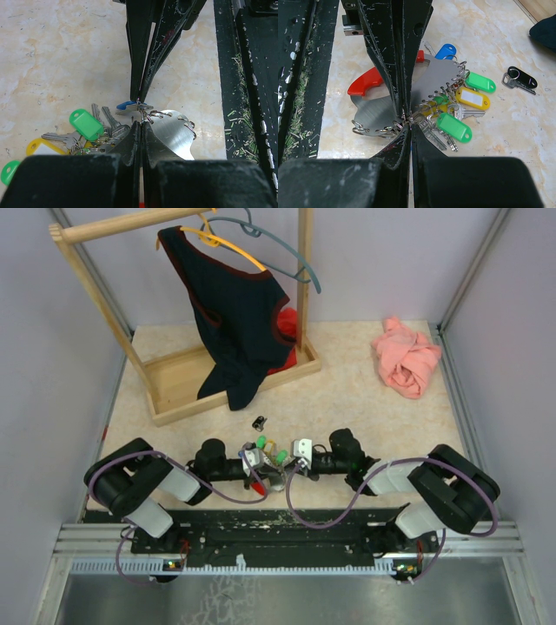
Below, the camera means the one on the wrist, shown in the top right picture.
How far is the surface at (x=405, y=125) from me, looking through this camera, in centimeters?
14.2

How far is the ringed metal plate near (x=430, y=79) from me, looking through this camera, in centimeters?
19.8

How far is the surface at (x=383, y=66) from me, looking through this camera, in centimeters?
13.3

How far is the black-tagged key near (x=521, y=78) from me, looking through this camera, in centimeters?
24.7

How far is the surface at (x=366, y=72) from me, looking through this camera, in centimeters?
20.8

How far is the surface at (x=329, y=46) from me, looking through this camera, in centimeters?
24.8

